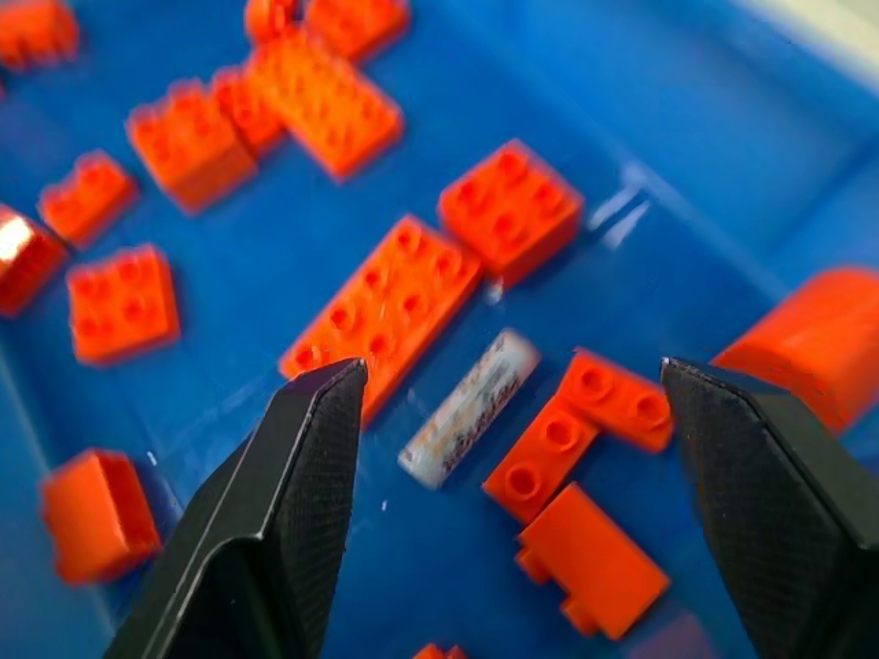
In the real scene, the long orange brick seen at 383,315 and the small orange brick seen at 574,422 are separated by 6.3 cm, point to point.
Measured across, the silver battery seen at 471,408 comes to 1.4 cm.
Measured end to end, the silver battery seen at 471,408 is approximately 5.0 cm.
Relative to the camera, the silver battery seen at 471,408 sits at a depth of 15.0 cm.
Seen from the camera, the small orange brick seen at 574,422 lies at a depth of 14.3 cm.
